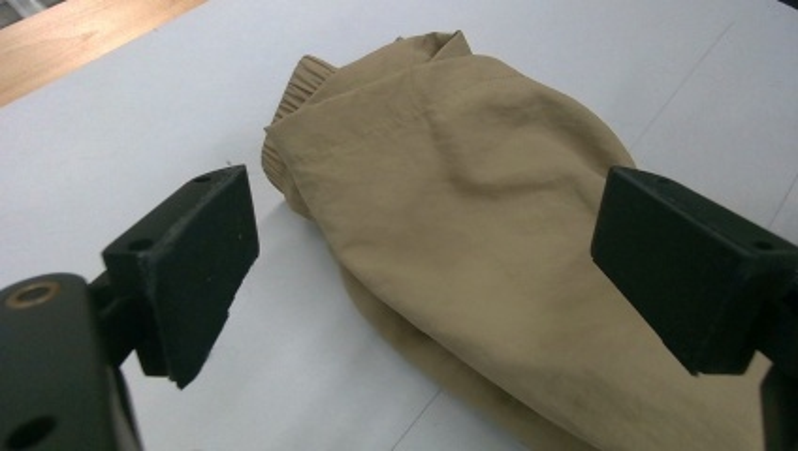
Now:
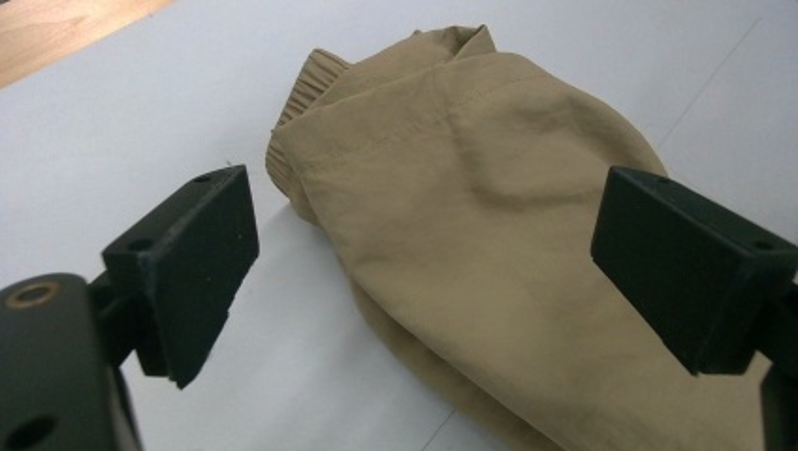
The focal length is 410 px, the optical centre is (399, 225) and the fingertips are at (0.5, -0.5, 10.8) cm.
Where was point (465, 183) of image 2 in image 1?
[443, 173]
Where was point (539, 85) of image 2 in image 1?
[510, 83]
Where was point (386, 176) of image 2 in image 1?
[369, 168]
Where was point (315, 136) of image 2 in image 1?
[303, 132]
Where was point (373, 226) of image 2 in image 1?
[358, 213]
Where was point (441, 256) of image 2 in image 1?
[423, 240]
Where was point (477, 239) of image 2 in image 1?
[456, 225]
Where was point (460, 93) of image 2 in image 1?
[436, 91]
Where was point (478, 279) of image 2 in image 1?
[458, 261]
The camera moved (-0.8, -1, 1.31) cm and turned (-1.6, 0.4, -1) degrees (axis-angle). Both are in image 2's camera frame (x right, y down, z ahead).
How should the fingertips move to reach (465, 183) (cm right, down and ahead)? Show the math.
In image 1: (443, 173)
Lens distortion: small
Without the rotation = (443, 173) rotated by (1.6, -0.4, 1) degrees = (441, 162)
Disparity in x = 441 − 465 = -24 px
Pixels from centre = 441 − 399 = 42 px
Depth = (focal length × move right − pixels from centre × move ahead) / disparity = (410 × (-0.8) − 42 × 1.31) / (-24) = (-328 − 55.02) / (-24) = -383.02 / (-24) = 16.0 cm
Right of the camera = (x − centre x) × depth / focal length = (465 − 399) × 16.0 / 410 = 2.6 cm
Down from the camera = (y − centre y) × depth / focal length = (183 − 225) × 16.0 / 410 = -1.6 cm
From the fingertips = (right, down, depth) − fingertips = (2.6, -1.6, 16.0) − (0.5, -0.5, 10.8) = (2.1, -1.1, 5.2) cm
Between the fingers? no
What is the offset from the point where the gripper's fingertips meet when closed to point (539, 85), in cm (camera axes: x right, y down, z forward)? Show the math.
In image 1: (510, 83)
Lens distortion: small
Without the rotation = (510, 83) rotated by (1.6, -0.4, 1) degrees = (511, 72)
Disparity in x = 511 − 539 = -28 px
Pixels from centre = 511 − 399 = 112 px
Depth = (focal length × move right − pixels from centre × move ahead) / disparity = (410 × (-0.8) − 112 × 1.31) / (-28) = (-328 − 146.72) / (-28) = -474.72 / (-28) = 17.0 cm
Right of the camera = (x − centre x) × depth / focal length = (539 − 399) × 17.0 / 410 = 5.8 cm
Down from the camera = (y − centre y) × depth / focal length = (85 − 225) × 17.0 / 410 = -5.8 cm
From the fingertips = (right, down, depth) − fingertips = (5.8, -5.8, 17.0) − (0.5, -0.5, 10.8) = (5.3, -5.3, 6.2) cm
Between the fingers? no
